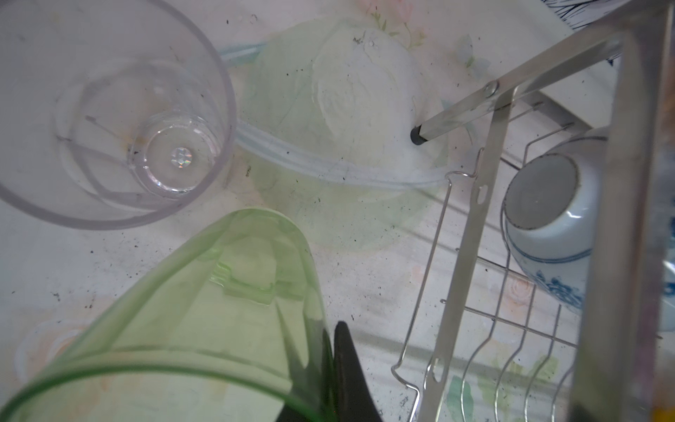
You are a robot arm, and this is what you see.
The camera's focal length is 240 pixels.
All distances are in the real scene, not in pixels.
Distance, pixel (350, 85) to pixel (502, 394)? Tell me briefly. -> Roughly 32.7 centimeters.
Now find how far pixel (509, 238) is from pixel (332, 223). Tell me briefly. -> About 12.8 centimeters, straight-line.
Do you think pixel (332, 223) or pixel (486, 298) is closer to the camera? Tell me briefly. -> Pixel (332, 223), by the look of it.
